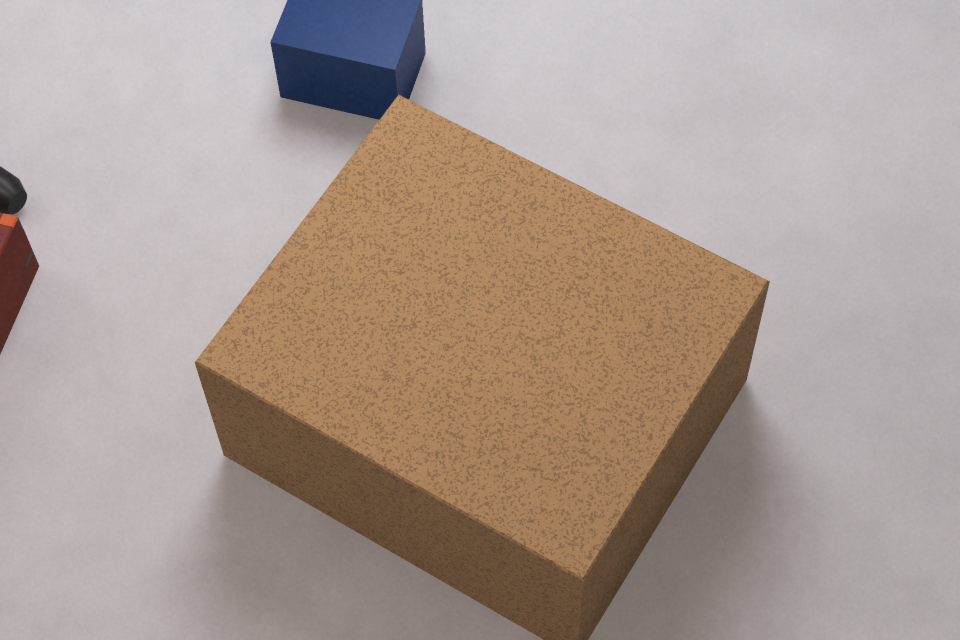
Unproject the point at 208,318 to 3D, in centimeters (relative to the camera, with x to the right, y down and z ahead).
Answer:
(-12.0, -0.1, 86.6)

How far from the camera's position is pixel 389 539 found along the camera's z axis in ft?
2.620

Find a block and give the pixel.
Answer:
[349, 53]

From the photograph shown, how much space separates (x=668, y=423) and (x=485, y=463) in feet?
0.233

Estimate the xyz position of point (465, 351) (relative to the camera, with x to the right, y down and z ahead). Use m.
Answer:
(-0.006, 0.012, 0.756)

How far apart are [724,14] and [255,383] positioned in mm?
327

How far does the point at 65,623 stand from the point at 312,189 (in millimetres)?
228

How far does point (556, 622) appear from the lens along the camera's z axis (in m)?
0.765

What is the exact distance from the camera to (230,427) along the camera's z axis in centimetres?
79.7

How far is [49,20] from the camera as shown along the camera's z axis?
3.100 ft

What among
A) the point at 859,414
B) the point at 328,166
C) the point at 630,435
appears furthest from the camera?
the point at 328,166

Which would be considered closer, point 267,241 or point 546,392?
point 546,392

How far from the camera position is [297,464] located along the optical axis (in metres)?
0.787

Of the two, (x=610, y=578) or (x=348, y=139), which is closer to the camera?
(x=610, y=578)

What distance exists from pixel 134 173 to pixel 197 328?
0.290 feet

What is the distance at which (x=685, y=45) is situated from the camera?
932mm

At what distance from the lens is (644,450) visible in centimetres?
73.5

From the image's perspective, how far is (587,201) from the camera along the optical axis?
78.8cm
